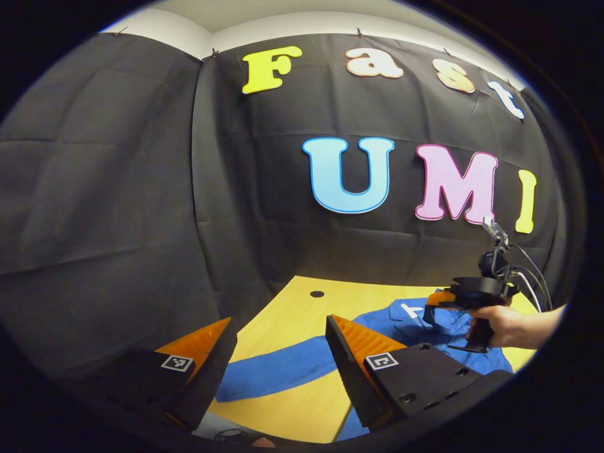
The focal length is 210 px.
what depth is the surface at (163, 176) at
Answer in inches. It's about 23.7 in away.
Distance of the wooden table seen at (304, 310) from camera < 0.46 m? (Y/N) N
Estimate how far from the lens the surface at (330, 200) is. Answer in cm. 73.9 cm from the camera.
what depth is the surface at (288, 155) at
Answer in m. 0.730 m, roughly.
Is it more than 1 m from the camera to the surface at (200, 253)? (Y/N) N
